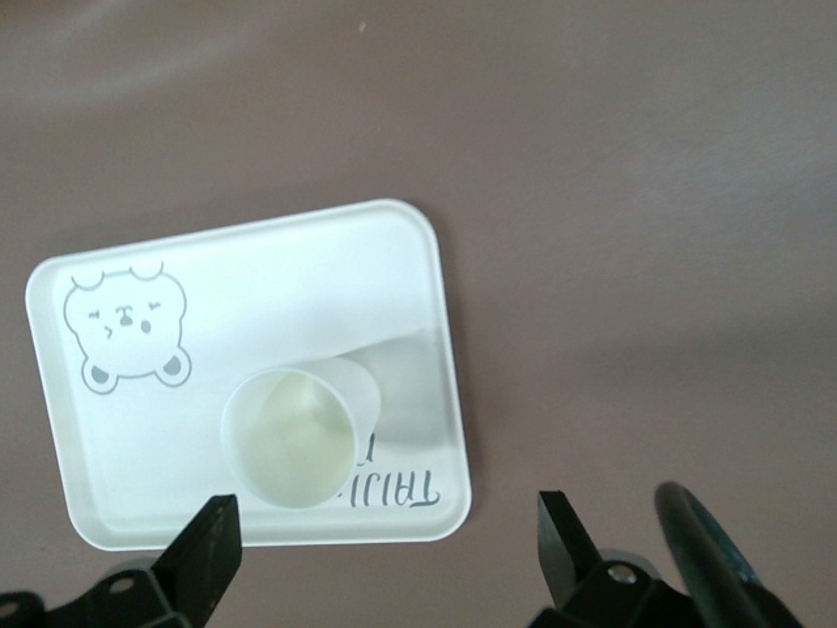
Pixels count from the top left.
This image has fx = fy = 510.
<question>To pick up the tray, how wide is it across? A rough figure will do.</question>
<answer>Probably around 9 in.</answer>
<question>The cup @ (297, 421) to the tray @ (228, 304), how far? A rough figure will do.</question>
<answer>Looks like 4 in.</answer>
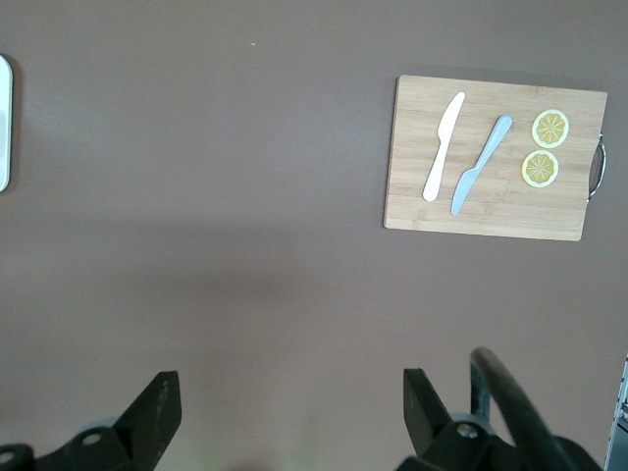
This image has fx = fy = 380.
<question>To pick up the wooden cutting board, how wide is it across? A rough figure will do.</question>
<answer>Probably around 13 in.</answer>
